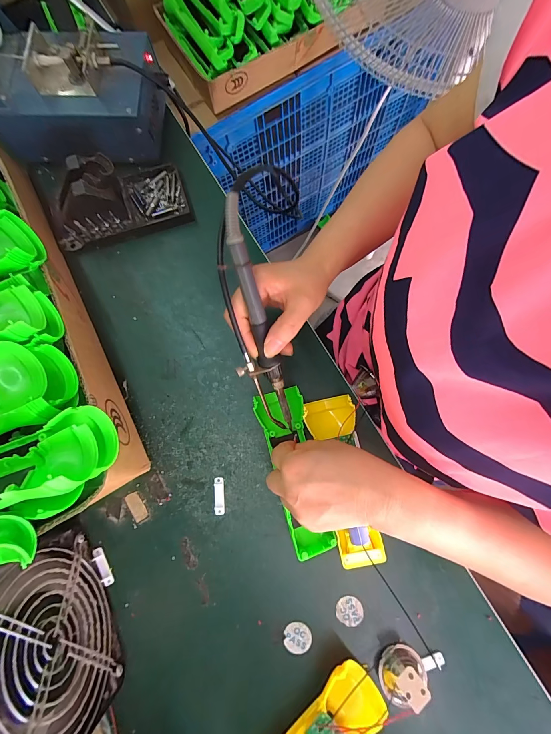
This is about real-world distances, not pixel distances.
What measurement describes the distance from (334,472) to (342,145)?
95.3cm

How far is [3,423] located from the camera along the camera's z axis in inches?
9.03

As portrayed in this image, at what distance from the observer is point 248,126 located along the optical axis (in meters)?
0.660

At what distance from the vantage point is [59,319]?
0.901 ft

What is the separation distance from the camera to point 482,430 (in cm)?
17.4

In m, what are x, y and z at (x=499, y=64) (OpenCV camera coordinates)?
(0.154, -0.208, 0.213)

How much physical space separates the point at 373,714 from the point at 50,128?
0.667 meters

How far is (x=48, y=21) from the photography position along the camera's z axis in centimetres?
38.5

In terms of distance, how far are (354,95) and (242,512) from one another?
0.933 m

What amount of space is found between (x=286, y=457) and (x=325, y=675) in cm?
22.4

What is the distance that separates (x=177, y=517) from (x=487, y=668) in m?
0.331

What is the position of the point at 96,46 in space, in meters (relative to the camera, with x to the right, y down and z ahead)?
(-0.186, -0.334, 0.323)

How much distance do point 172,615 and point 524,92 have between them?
50.0 centimetres

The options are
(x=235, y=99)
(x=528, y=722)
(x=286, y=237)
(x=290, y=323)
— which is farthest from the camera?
(x=286, y=237)

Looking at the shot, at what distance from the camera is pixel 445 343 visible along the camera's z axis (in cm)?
17.0

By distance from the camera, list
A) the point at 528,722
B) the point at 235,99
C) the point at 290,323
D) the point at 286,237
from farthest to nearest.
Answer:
the point at 286,237, the point at 235,99, the point at 528,722, the point at 290,323

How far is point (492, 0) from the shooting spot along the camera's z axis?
0.276 meters

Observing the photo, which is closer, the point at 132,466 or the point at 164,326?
the point at 132,466

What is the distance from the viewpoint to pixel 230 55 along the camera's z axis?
0.556 m

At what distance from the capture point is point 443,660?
0.296m

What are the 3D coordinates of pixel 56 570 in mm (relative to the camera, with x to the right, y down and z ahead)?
(-188, 174, 266)

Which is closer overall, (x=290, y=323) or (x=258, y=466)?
(x=290, y=323)

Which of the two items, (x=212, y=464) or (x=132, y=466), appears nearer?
(x=132, y=466)
